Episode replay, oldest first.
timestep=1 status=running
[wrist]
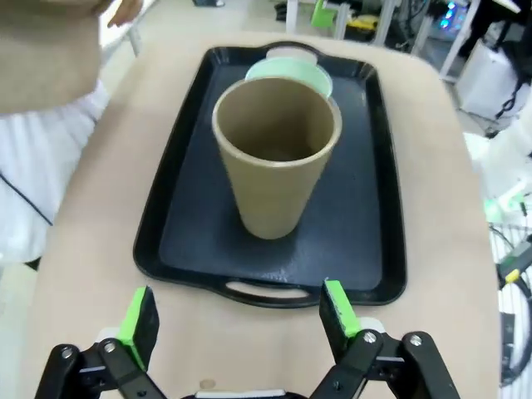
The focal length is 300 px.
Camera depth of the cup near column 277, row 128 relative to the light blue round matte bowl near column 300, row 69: closer.
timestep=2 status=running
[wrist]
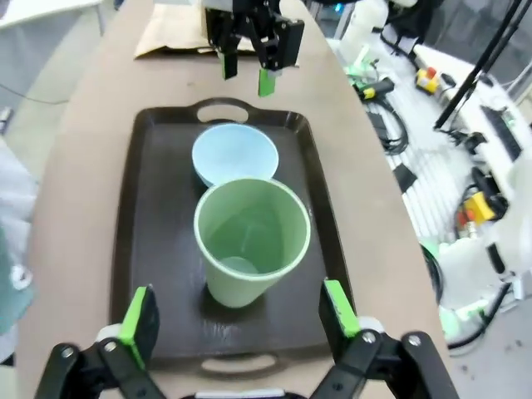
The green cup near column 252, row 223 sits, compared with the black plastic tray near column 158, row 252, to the right in the photo.
